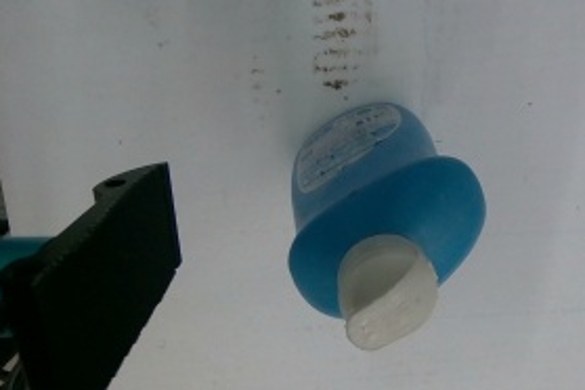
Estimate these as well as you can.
**Swinging the camera to the right, is the white cap at (386, 271) lost from view earlier or later than the middle of the current shot?**
Later.

**Starting a slow upward pan at the bottom of the picture, which would a viewer see before the other: the white cap at (386, 271) or the bottle at (386, 198)?**
The white cap.

**If the image is read out row by row starting from the top, is the bottle at (386, 198) reached after the white cap at (386, 271)?**
No.

**Trimming one side off the image so that the white cap at (386, 271) stays in, which side goes, the left or right?**
Left.

